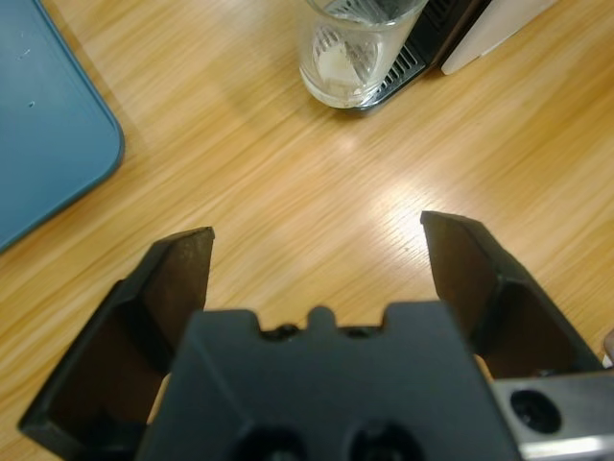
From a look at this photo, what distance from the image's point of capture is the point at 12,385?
0.218 meters

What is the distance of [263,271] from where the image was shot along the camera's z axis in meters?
0.231

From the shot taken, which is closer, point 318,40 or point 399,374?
point 399,374

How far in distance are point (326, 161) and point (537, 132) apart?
0.186 metres

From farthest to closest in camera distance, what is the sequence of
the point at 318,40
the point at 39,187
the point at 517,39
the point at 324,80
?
the point at 517,39 > the point at 39,187 > the point at 324,80 > the point at 318,40

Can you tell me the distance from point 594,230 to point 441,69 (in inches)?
7.64

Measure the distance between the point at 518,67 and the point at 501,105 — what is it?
0.039 meters

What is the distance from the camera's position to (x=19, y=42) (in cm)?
21.7

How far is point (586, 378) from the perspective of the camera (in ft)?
0.161

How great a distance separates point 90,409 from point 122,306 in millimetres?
23

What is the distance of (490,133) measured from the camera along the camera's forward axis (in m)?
0.242

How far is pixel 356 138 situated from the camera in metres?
0.235

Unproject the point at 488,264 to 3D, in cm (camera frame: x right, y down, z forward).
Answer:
(4.9, 0.4, 7.9)

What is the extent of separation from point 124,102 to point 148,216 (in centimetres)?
9.3

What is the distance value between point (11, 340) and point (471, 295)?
323mm

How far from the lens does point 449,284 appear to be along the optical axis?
10.1 centimetres

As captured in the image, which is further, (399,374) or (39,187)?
(39,187)

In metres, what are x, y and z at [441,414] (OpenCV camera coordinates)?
(0.019, 0.024, 0.041)

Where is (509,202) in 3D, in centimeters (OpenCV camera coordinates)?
(16.8, -4.0, 24.3)

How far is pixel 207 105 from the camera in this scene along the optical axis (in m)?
0.228

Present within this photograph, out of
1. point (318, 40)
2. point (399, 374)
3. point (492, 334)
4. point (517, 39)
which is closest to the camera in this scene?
point (399, 374)

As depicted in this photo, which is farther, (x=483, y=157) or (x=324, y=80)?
(x=483, y=157)

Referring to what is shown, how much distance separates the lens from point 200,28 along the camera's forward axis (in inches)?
8.98
